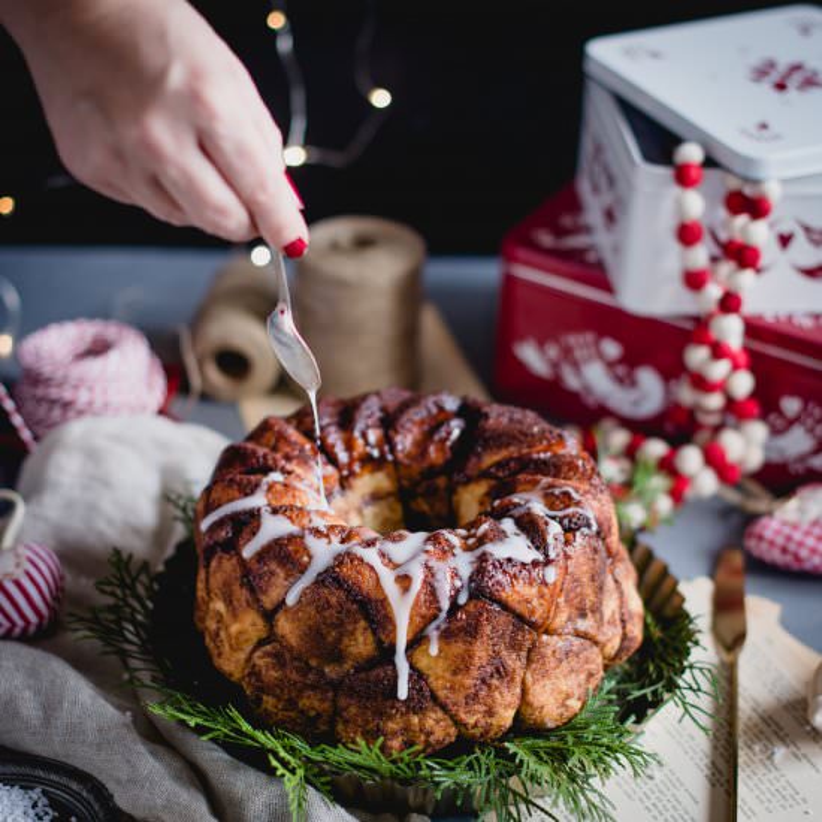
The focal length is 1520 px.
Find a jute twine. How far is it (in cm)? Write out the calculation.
Position in the image: (362, 302)
Opposite edges: (357, 215), (365, 390)
Span in the image = √((365 − 357)² + (390 − 215)²) = 175 px
Actual span ≈ 12.5 cm
Depth = focal length × actual span / span in the image = 1520 × 12.5 / 175 = 108.6 cm
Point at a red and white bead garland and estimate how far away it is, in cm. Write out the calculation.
Position in the image: (704, 360)
Opposite edges: (665, 516), (737, 178)
Span in the image = √((737 − 665)² + (516 − 178)²) = 346 px
Actual span ≈ 22.7 cm
Depth = focal length × actual span / span in the image = 1520 × 22.7 / 346 = 99.7 cm
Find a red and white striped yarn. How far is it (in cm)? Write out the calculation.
Position in the image: (87, 374)
Opposite edges: (17, 383), (160, 366)
Span in the image = √((160 − 17)² + (383 − 366)²) = 144 px
Actual span ≈ 9.9 cm
Depth = focal length × actual span / span in the image = 1520 × 9.9 / 144 = 104.5 cm
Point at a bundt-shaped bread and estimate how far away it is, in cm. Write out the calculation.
Position in the image: (423, 588)
Opposite edges: (199, 555), (635, 588)
Span in the image = √((635 − 199)² + (588 − 555)²) = 437 px
Actual span ≈ 22.4 cm
Depth = focal length × actual span / span in the image = 1520 × 22.4 / 437 = 77.9 cm
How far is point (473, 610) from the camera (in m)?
0.76
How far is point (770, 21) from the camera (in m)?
1.08
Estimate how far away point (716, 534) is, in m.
1.01
